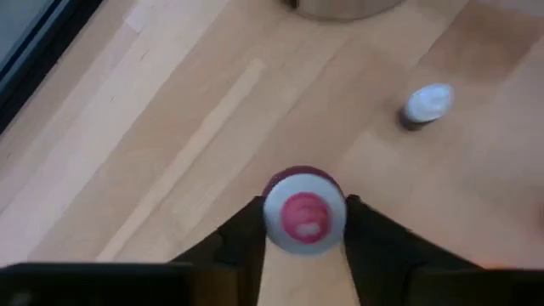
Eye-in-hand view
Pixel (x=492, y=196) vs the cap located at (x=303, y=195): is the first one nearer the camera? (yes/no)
No.
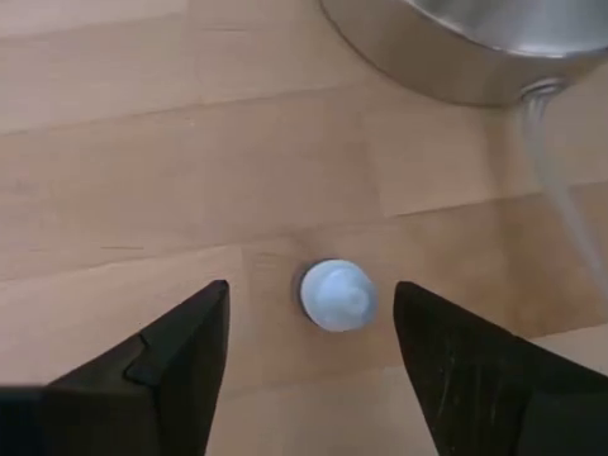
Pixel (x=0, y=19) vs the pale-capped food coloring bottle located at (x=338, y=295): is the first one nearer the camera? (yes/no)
No.
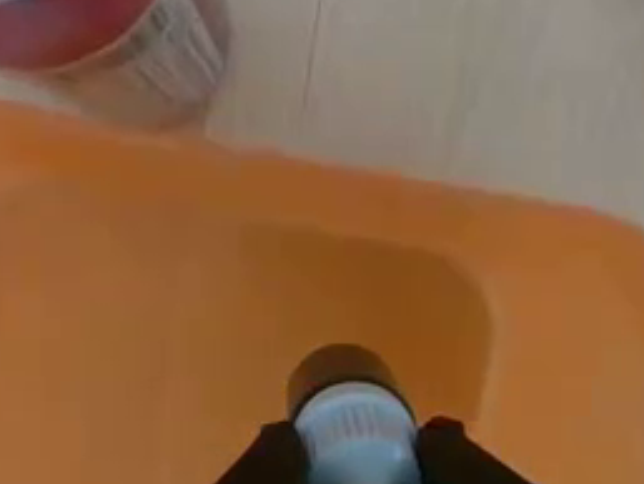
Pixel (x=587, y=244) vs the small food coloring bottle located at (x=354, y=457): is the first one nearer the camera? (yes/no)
No.
